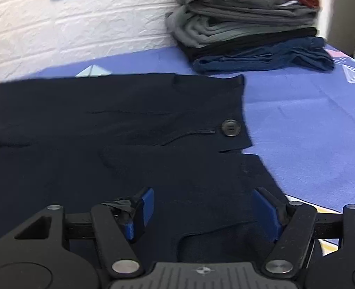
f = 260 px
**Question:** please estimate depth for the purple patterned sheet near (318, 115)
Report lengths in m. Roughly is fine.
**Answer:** roughly 0.31 meters

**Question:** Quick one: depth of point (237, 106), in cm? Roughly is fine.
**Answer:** roughly 31 centimeters

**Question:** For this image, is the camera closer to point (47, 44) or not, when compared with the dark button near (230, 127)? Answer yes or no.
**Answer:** no

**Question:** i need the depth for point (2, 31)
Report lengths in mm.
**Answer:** roughly 439 millimeters

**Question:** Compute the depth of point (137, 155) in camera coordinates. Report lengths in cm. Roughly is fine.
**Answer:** roughly 24 centimeters

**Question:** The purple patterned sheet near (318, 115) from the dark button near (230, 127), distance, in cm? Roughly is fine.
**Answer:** roughly 14 centimeters

